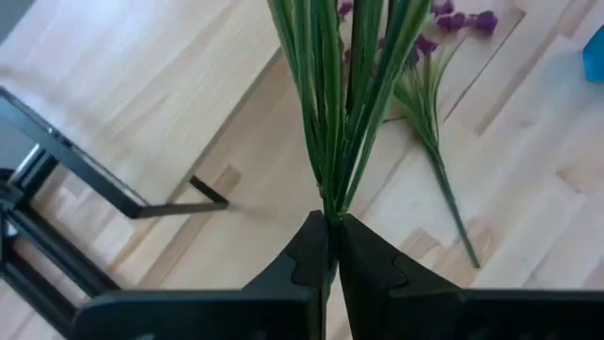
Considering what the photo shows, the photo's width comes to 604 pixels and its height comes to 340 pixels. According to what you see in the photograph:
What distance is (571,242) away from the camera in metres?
0.357

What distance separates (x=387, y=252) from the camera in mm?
74

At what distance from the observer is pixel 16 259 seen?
37.0cm

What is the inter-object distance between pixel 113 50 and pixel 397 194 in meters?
0.333

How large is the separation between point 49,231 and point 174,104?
275 mm

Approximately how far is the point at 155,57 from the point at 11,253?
0.322 metres

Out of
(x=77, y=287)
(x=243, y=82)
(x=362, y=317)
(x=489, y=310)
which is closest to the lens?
(x=489, y=310)

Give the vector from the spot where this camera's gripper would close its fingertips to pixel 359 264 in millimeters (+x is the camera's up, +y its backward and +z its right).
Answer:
(-3, 37, 3)

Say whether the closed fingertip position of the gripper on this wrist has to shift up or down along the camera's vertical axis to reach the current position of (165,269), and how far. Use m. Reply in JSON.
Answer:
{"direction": "down", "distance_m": 0.100}

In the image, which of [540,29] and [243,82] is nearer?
[243,82]

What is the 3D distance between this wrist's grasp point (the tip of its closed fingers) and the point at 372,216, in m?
0.277

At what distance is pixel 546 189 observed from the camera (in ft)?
1.209

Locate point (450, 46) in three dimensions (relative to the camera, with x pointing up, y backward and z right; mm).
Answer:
(170, -407, 196)

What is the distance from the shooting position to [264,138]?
0.398 metres

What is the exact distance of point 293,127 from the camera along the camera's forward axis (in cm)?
39.9

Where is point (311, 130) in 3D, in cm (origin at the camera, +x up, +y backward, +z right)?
(1.4, -10.1, 0.2)

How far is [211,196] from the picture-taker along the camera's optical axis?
384 millimetres

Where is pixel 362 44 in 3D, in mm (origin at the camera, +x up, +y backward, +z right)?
(39, -94, 18)

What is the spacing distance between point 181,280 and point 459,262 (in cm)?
33.5

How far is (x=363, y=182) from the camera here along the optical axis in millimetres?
383

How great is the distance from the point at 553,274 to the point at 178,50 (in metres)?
0.467

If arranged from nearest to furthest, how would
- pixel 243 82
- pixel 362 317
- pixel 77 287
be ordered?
pixel 362 317 < pixel 243 82 < pixel 77 287

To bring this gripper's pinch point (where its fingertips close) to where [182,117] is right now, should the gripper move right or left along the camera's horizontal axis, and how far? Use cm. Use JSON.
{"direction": "left", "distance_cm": 11.2}

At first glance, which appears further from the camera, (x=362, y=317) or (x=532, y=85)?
(x=532, y=85)

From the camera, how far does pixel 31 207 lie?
1.286 ft

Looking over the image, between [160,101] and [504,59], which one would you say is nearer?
[160,101]
